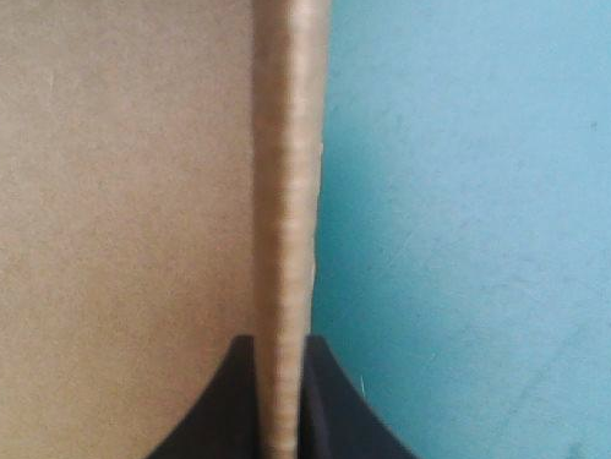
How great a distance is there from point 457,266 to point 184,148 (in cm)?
15.4

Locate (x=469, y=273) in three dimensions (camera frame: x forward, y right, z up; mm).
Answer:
(282, 75, -20)

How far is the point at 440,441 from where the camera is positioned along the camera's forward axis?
0.283m

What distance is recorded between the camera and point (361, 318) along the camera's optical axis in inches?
11.34

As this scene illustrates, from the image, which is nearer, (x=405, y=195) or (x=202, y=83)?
(x=202, y=83)

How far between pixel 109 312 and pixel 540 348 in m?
0.190

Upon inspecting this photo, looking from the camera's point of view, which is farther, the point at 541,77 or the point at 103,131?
the point at 541,77

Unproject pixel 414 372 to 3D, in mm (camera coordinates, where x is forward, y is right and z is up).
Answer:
(285, 50, -66)

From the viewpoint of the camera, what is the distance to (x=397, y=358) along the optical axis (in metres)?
0.286

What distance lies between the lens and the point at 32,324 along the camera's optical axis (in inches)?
7.71

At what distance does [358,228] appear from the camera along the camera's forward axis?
28.8cm

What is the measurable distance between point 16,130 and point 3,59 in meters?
0.021

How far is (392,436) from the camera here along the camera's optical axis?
85mm

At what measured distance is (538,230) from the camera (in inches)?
10.94

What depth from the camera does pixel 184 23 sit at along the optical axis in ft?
0.556

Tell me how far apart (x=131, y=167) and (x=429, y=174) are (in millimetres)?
151

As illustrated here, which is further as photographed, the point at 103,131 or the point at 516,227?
the point at 516,227

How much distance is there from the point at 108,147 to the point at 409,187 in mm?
150

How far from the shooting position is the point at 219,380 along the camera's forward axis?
0.098 m

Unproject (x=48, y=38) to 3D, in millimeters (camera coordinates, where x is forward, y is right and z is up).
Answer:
(177, -77, 57)

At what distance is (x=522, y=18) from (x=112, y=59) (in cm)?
18.9
